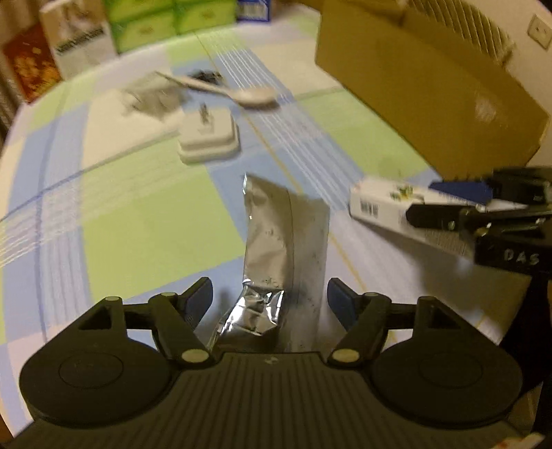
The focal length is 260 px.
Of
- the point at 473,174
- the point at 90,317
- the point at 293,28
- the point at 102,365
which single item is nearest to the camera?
the point at 102,365

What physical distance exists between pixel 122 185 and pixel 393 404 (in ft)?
0.929

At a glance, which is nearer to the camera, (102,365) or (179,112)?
(102,365)

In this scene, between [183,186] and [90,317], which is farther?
[183,186]

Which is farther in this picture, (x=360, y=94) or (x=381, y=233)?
(x=360, y=94)

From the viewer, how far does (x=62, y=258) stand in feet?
0.643

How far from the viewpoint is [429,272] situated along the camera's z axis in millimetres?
206

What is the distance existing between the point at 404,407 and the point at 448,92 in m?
0.279

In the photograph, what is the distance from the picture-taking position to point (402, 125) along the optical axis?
281 millimetres

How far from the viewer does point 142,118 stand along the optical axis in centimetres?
29.1

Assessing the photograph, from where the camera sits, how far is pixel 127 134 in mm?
278

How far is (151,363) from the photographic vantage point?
0.053 meters

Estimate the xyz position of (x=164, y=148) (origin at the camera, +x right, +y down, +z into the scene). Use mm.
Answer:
(-121, -80, 267)

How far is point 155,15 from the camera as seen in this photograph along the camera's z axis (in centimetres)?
35.0

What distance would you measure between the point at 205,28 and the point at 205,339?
0.570 m

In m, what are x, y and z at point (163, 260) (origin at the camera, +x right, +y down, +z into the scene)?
(-0.092, 0.036, 0.204)

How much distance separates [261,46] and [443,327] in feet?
1.606

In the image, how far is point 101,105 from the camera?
1.010ft

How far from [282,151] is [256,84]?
0.447 feet

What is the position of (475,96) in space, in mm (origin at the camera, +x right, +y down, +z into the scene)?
(197, -118, 168)

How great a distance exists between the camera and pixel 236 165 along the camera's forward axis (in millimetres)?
258

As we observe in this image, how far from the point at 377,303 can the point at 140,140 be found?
29.8 centimetres

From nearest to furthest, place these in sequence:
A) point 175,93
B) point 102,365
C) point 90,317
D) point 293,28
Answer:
point 102,365, point 90,317, point 175,93, point 293,28
